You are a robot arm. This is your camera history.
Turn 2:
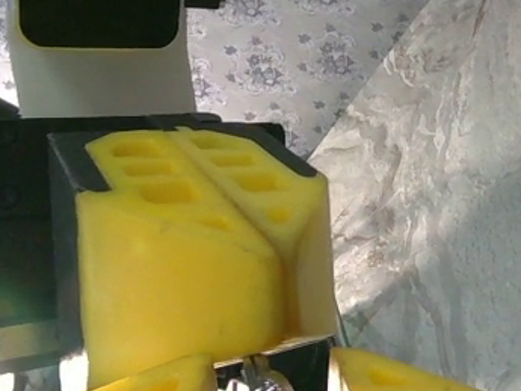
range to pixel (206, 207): 10.1 cm
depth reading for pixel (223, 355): 9.3 cm
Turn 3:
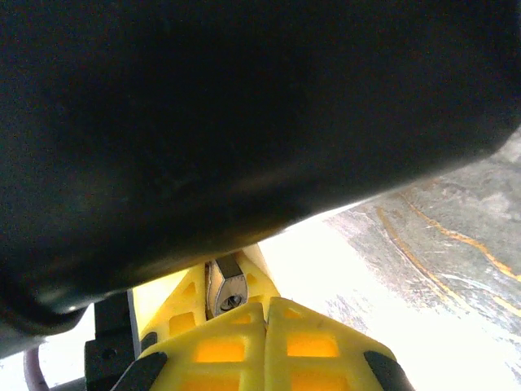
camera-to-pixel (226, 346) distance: 7.2 cm
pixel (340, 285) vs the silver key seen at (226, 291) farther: Pixel (340, 285)
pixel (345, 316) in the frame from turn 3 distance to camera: 16.6 cm
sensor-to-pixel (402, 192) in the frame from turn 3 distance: 8.1 cm
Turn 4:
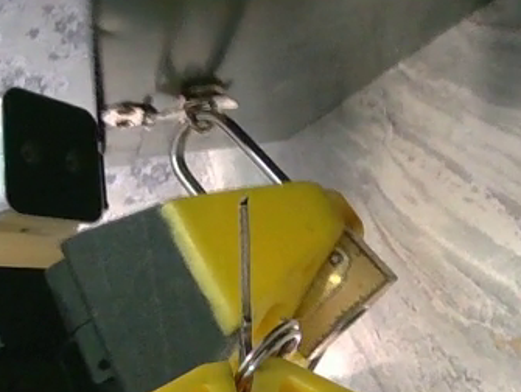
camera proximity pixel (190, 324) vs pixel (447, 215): Pixel (190, 324)
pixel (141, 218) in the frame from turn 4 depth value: 14.6 cm
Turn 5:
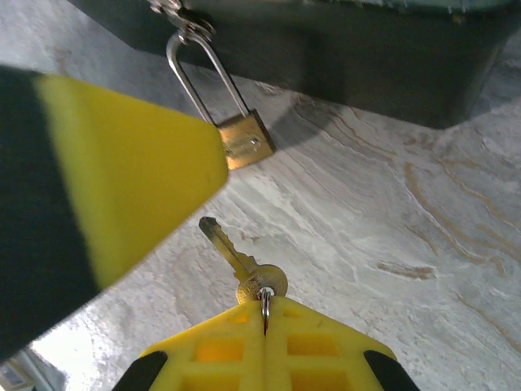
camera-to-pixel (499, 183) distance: 13.5 cm
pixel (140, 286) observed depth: 20.6 cm
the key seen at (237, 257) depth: 9.8 cm
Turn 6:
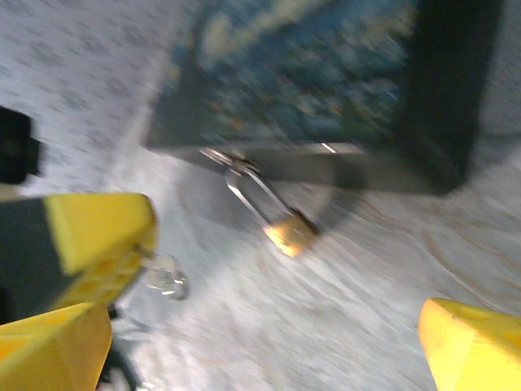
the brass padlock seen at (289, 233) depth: 21.9 cm
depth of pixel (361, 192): 20.8 cm
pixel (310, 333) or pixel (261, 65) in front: Pixel (261, 65)
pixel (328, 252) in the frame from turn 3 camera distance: 15.7 cm
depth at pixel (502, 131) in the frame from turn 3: 5.0 cm
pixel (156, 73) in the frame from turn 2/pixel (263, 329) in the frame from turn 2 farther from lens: Pixel (156, 73) in the frame from turn 2
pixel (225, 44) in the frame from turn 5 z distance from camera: 15.2 cm
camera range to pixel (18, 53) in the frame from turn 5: 30.8 cm
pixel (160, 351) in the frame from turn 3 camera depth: 6.4 cm
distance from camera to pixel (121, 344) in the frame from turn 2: 9.8 cm
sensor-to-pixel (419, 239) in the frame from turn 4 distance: 17.8 cm
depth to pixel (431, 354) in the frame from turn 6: 8.8 cm
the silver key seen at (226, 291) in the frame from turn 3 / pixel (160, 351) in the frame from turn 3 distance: 4.5 cm
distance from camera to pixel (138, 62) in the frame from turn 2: 16.1 cm
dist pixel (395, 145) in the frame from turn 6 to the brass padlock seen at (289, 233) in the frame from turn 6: 11.8 cm
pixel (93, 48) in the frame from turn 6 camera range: 62.0 cm
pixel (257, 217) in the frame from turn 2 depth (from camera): 10.0 cm
